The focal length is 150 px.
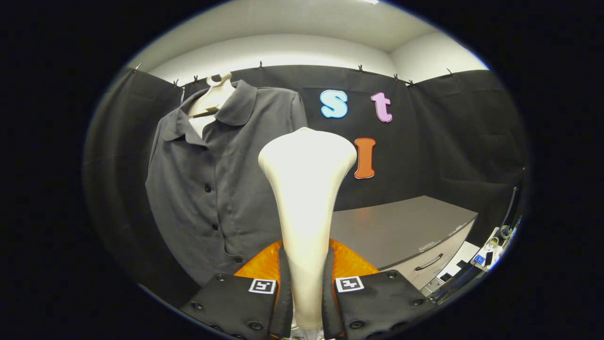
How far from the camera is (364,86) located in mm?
931

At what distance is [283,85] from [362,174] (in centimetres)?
91.4

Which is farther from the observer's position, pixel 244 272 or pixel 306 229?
pixel 306 229

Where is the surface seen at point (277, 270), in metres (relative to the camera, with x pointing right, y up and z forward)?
(-0.020, -0.078, 0.082)

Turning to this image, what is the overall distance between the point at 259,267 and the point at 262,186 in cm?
20.6

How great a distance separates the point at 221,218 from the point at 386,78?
1.512 meters

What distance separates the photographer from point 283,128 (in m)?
0.290

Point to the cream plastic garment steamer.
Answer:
(306, 189)

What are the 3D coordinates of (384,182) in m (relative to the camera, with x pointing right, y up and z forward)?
(0.588, -0.094, 1.032)

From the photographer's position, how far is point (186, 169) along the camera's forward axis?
24.5cm

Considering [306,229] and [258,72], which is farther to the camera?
[258,72]

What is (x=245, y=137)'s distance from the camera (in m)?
0.269

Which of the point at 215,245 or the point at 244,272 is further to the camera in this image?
the point at 215,245

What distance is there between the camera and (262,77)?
0.874m

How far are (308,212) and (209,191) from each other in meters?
0.241

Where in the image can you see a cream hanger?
(214, 97)

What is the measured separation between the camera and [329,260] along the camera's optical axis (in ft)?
0.317

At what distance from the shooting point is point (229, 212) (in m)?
0.263

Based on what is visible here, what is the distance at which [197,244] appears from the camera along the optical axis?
0.248 meters
